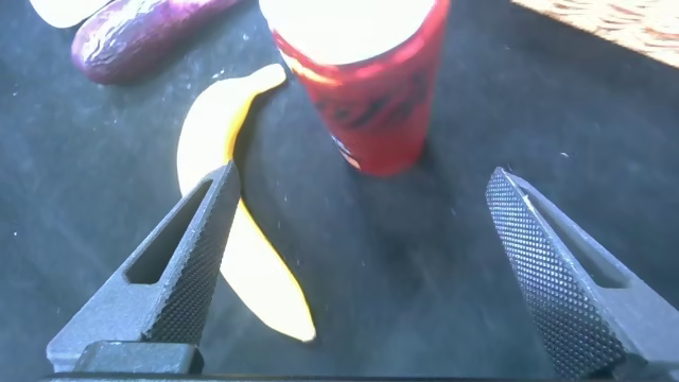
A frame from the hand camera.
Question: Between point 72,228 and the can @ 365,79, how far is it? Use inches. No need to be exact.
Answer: about 11 inches

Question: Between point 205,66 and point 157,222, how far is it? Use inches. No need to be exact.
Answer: about 5 inches

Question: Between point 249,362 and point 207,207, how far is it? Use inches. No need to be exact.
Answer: about 7 inches

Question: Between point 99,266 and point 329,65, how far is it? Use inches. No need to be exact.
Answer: about 10 inches

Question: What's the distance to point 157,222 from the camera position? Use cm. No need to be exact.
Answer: about 26 centimeters

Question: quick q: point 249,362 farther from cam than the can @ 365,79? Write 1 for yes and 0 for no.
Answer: 1

